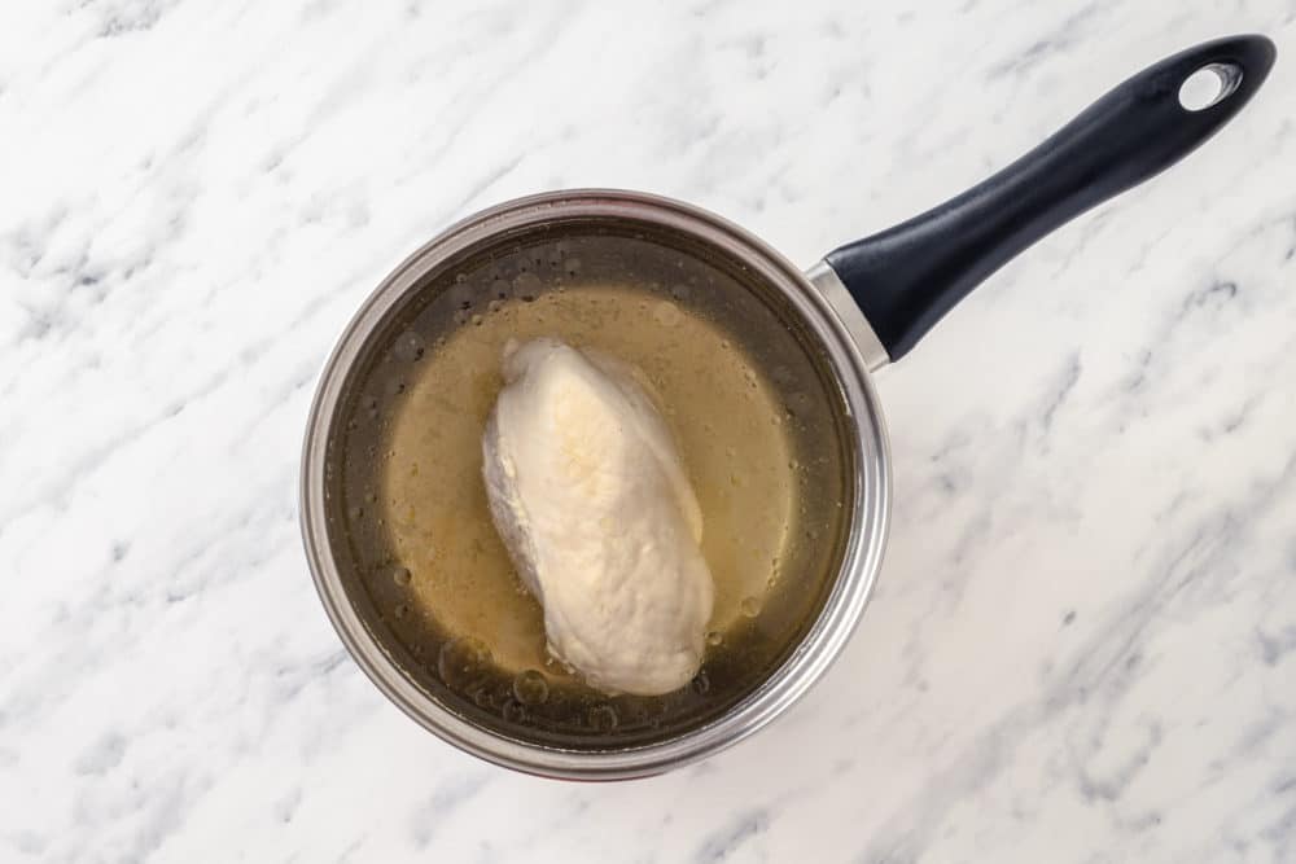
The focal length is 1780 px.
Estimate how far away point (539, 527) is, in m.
0.563
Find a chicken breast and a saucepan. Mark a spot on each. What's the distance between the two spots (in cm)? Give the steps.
Chicken breast: at (599, 518), depth ≈ 56.1 cm
Saucepan: at (775, 338), depth ≈ 56.9 cm
Offset in the image plane ≈ 8.0 cm
Depth offset = 56.9 - 56.1 = 0.8 cm
Distance = √(offset in the image plane² + depth offset²) = √(8.0² + 0.8²) = 8.0 cm
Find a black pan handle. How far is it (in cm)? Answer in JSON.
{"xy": [1043, 188], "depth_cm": 53.2}
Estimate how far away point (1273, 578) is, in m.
0.641
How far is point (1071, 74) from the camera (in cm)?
63.6
